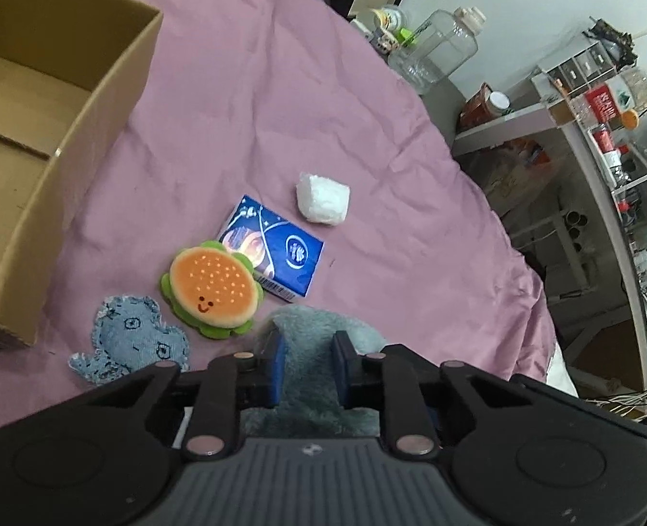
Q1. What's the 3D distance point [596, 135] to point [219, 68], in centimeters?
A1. Around 79.3 centimeters.

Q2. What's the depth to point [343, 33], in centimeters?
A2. Looks like 46.2 centimeters.

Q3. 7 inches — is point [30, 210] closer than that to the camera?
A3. yes

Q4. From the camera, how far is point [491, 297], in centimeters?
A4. Roughly 45.9 centimeters.

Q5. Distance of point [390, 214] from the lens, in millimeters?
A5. Somewhere near 381 millimeters.

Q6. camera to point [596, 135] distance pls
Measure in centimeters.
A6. Close to 60.4 centimeters.

